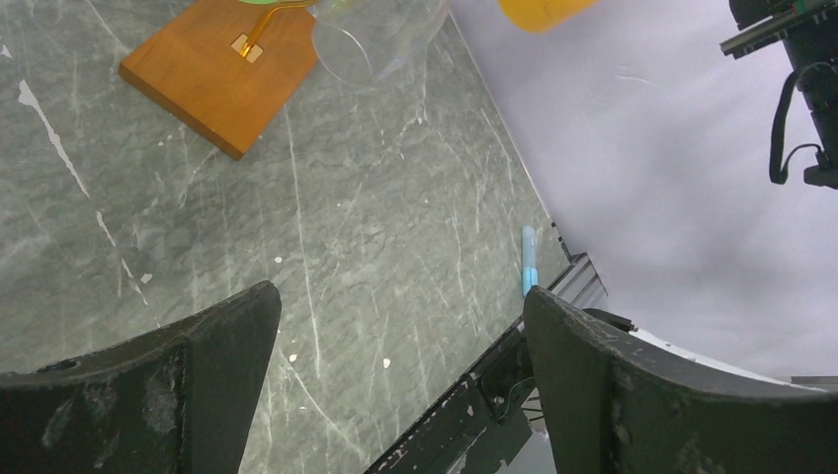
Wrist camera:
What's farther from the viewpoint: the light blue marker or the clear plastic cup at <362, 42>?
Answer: The light blue marker.
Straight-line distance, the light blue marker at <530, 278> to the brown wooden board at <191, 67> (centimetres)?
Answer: Around 50.6 cm.
